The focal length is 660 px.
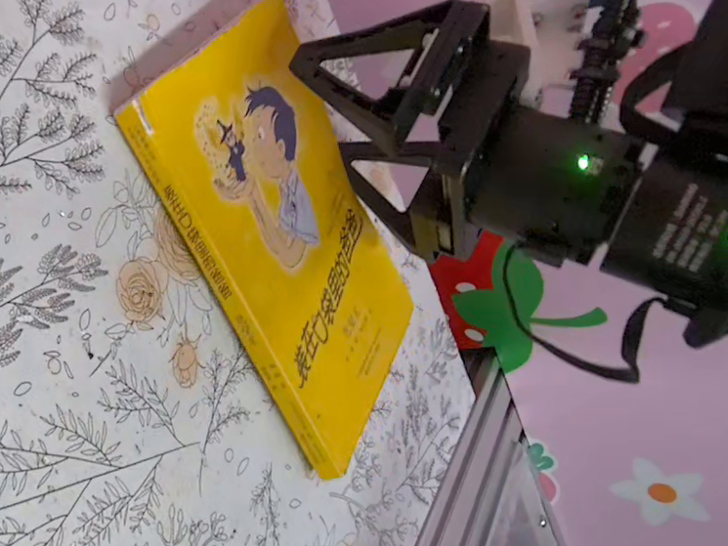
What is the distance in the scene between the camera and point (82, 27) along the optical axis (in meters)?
0.27

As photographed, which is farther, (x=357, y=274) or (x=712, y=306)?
(x=357, y=274)

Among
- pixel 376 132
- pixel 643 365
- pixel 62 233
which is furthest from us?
pixel 643 365

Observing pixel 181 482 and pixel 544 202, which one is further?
pixel 544 202

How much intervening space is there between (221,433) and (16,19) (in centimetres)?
19.5

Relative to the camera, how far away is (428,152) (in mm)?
331

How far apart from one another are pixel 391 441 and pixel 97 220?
0.26m

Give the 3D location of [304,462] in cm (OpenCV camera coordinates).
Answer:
(-3.4, 9.6, 36.2)

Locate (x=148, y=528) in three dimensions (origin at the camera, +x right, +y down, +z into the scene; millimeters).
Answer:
(-86, 98, 254)

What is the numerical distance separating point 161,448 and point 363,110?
0.17 meters

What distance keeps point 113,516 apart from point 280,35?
26.6 centimetres

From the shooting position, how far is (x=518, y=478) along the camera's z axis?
2.032 feet

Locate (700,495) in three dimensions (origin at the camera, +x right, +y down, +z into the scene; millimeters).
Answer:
(246, 165, 636)

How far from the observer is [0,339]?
20.7 centimetres

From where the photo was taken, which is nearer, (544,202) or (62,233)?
(62,233)

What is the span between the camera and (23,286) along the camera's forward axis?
0.22 metres

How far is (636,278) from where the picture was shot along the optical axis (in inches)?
13.36

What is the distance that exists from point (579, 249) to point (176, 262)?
181 millimetres

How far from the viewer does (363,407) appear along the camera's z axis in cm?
40.6

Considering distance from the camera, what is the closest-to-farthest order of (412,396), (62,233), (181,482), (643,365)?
(62,233) < (181,482) < (412,396) < (643,365)

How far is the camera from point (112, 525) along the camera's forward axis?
0.781ft

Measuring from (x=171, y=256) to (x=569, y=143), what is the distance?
0.18 meters

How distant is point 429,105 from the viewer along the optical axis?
0.32 m
